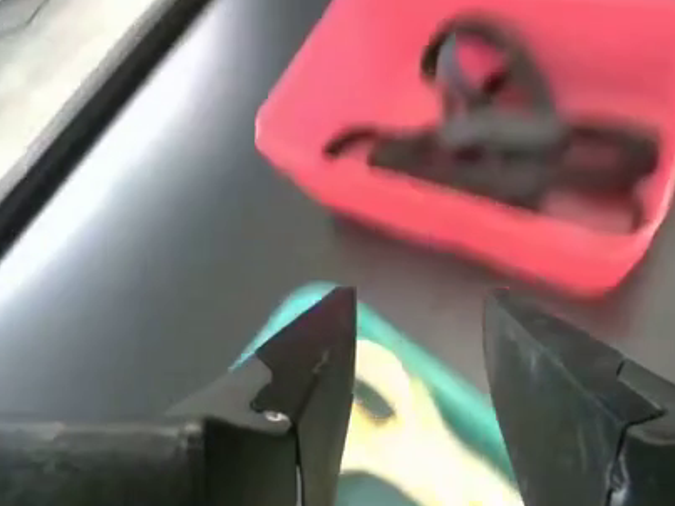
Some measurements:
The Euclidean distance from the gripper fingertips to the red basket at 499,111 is 18.7 centimetres.
